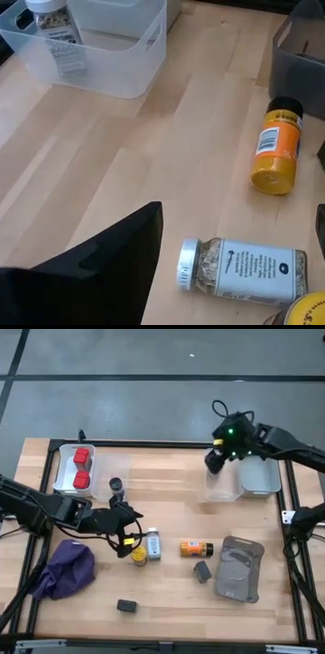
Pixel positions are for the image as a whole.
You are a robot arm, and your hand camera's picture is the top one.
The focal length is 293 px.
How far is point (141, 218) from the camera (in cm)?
8.9
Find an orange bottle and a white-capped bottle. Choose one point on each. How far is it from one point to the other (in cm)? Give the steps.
Orange bottle: pixel (275, 157), depth ≈ 30.4 cm
White-capped bottle: pixel (54, 28), depth ≈ 37.1 cm
Difference in the image plane ≈ 31.5 cm
Depth difference = 37.1 − 30.4 = 6.7 cm
Distance = √(difference in the image plane² + depth difference²) = √(31.5² + 6.7²) = 32.2 cm
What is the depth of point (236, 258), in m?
0.247
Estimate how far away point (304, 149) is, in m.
0.369
